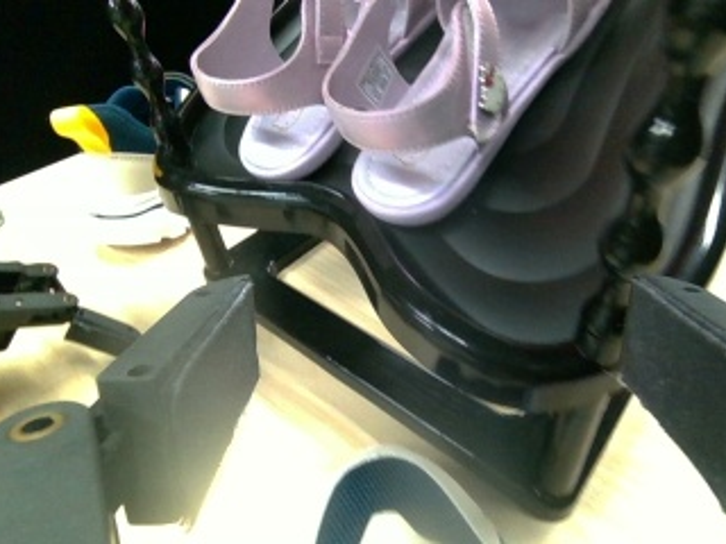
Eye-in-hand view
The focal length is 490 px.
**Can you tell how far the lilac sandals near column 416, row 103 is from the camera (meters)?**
0.156 meters

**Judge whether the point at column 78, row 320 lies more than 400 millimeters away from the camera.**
no

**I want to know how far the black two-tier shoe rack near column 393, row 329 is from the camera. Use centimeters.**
17.8 centimeters

